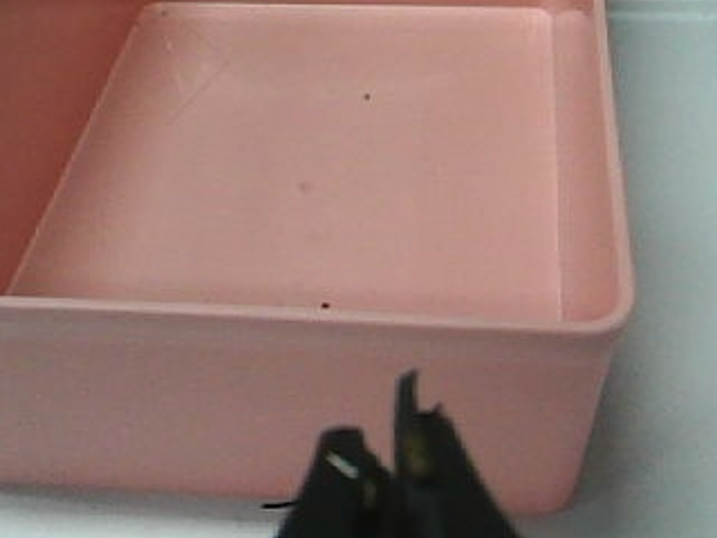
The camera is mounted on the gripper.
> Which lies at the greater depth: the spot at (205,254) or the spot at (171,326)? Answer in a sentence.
Comparing how far the spot at (205,254) and the spot at (171,326) are from the camera, the farther is the spot at (205,254).
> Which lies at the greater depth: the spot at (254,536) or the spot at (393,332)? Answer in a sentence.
Comparing how far the spot at (254,536) and the spot at (393,332) are from the camera, the farther is the spot at (254,536).
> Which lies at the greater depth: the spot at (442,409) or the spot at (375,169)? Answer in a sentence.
Comparing how far the spot at (442,409) and the spot at (375,169) are from the camera, the farther is the spot at (375,169).
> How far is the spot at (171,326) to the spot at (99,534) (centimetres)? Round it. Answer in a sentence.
From the spot at (171,326) to the spot at (99,534) it is 10 centimetres.
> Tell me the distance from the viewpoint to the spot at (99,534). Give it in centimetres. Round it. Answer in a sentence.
The camera's distance to the spot at (99,534) comes out to 37 centimetres.
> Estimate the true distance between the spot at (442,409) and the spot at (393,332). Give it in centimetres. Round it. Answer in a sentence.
The distance of the spot at (442,409) from the spot at (393,332) is about 3 centimetres.
